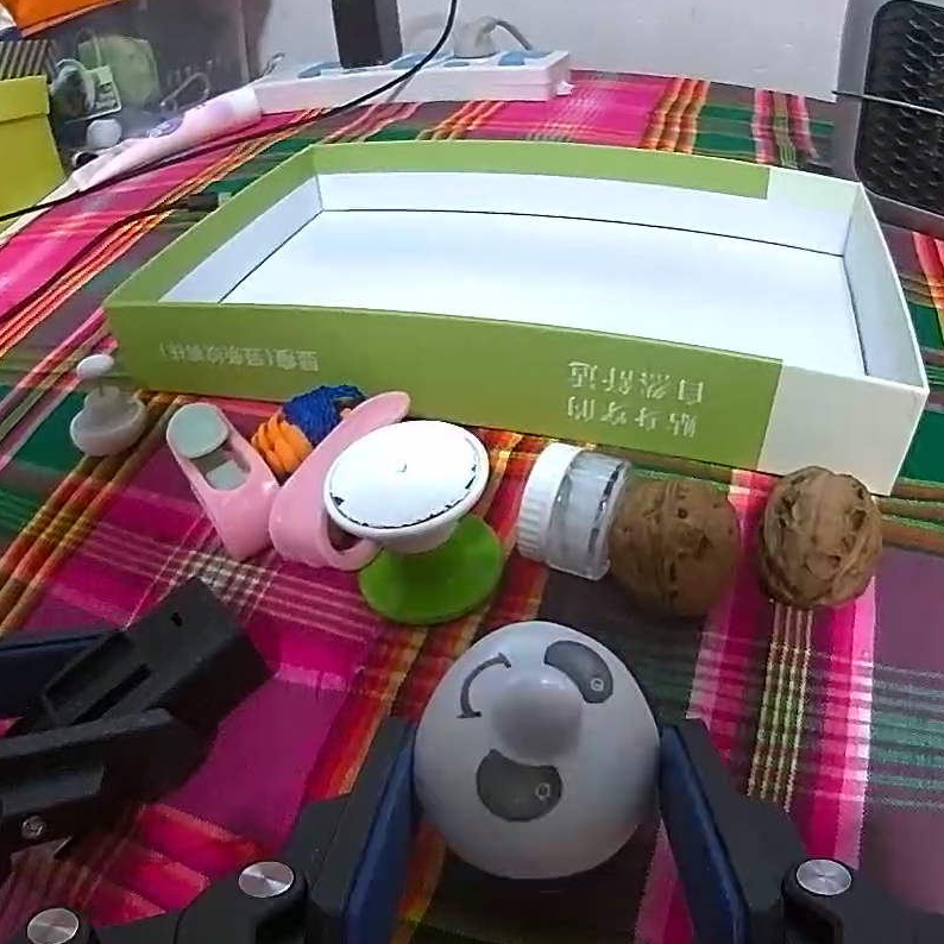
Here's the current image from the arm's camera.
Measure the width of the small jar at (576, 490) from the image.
0.7 inches.
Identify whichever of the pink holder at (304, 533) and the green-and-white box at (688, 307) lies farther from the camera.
The green-and-white box.
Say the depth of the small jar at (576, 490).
5.9 inches.
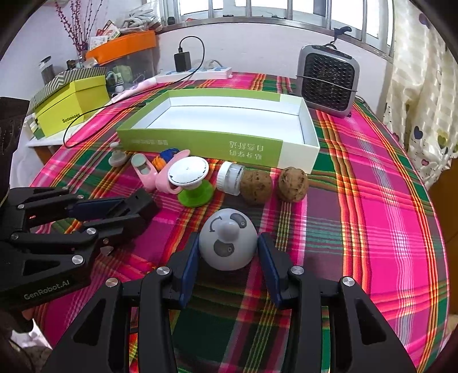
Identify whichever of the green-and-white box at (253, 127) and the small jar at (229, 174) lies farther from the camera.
The green-and-white box.
